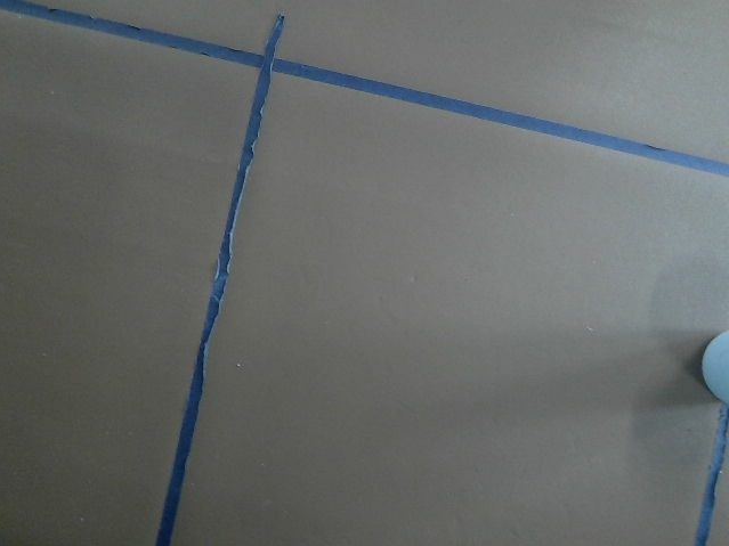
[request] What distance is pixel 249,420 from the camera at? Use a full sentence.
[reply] The camera is separated from pixel 249,420 by 39.3 cm.
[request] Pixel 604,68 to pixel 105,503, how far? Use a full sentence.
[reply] The estimated distance from pixel 105,503 to pixel 604,68 is 49.9 cm.
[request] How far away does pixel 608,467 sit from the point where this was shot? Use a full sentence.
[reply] In this image, the depth of pixel 608,467 is roughly 40.3 cm.
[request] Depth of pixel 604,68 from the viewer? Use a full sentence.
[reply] The distance between the lens and pixel 604,68 is 41.2 cm.
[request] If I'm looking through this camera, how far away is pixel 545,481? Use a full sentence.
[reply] In camera coordinates, pixel 545,481 has a depth of 40.1 cm.
